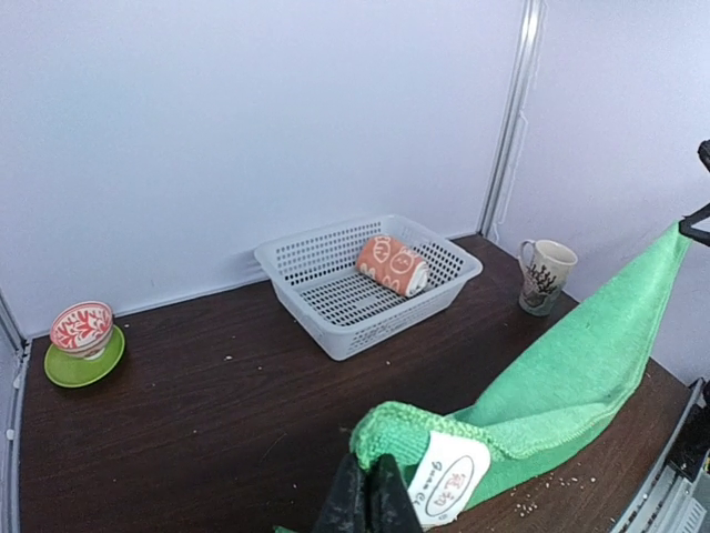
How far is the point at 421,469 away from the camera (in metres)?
0.097

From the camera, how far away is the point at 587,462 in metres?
0.434

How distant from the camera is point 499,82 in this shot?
819mm

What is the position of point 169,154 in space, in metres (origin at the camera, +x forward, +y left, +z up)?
(0.534, 0.319, 0.201)

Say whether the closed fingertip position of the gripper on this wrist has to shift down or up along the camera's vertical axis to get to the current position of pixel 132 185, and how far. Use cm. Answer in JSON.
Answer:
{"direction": "up", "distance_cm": 20.4}

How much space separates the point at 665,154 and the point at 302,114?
0.743m

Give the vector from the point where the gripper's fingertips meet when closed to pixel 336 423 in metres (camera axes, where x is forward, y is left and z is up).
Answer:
(0.384, 0.038, -0.143)

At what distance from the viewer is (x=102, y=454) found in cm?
37.0

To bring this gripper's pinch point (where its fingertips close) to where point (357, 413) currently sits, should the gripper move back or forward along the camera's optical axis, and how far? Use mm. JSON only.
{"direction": "forward", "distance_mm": 401}

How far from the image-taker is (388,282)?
2.366 ft

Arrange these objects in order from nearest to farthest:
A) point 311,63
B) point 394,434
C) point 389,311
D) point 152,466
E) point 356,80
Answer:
point 394,434, point 152,466, point 389,311, point 311,63, point 356,80

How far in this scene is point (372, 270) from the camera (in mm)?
740

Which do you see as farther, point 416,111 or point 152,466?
point 416,111

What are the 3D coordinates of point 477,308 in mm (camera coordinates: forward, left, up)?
(729, -229, -61)

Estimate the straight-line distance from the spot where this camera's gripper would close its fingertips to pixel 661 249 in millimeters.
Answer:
420

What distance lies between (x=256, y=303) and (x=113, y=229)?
29.6 cm

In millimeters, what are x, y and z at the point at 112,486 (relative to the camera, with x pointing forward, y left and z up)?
(337, 308, -256)

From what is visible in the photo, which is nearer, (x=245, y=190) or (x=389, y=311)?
(x=389, y=311)

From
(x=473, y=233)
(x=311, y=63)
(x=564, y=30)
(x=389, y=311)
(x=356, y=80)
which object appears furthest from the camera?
(x=473, y=233)

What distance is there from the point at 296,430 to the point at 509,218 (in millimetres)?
824

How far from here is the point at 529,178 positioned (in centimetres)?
90.8

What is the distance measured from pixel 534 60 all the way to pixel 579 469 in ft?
2.999

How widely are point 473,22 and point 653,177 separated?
20.66 inches

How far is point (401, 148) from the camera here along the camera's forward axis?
77.6 cm

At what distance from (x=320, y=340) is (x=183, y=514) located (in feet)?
1.065

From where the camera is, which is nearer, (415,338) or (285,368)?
(285,368)

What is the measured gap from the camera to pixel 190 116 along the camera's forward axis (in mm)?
521
